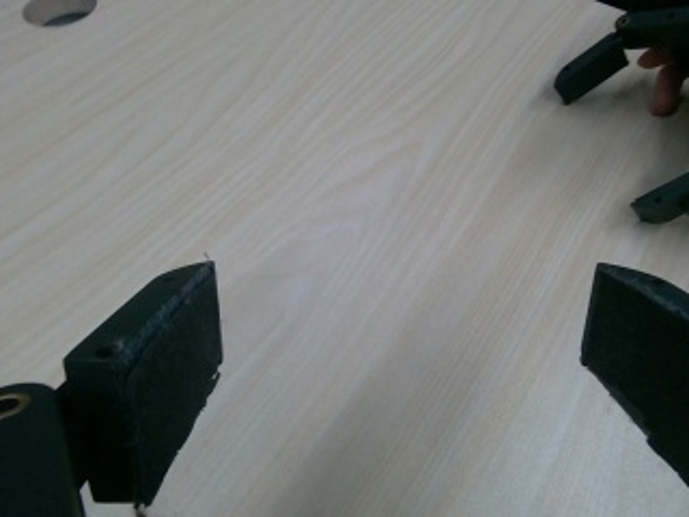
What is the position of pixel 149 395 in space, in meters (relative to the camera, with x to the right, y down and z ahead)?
(-0.029, 0.020, 0.070)

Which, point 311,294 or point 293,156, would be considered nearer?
point 311,294

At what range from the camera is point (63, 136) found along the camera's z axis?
0.889 feet

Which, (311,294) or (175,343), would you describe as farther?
(311,294)

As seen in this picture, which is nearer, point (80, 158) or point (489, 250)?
point (489, 250)

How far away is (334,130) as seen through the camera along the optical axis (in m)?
0.273

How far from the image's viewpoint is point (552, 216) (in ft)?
0.784

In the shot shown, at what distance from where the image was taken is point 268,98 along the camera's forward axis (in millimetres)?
288

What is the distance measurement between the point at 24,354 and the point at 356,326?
0.465ft

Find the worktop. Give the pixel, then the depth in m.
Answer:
(315, 184), 0.251 m

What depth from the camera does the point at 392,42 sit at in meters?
0.319

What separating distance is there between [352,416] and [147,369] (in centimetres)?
13.1

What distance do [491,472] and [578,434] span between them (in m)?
0.040

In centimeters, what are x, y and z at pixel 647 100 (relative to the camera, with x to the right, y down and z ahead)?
(19.1, -10.0, 28.7)

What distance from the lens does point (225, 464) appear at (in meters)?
0.179

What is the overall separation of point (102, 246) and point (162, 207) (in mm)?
34

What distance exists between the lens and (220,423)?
18.7 cm

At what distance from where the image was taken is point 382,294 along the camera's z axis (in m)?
0.216
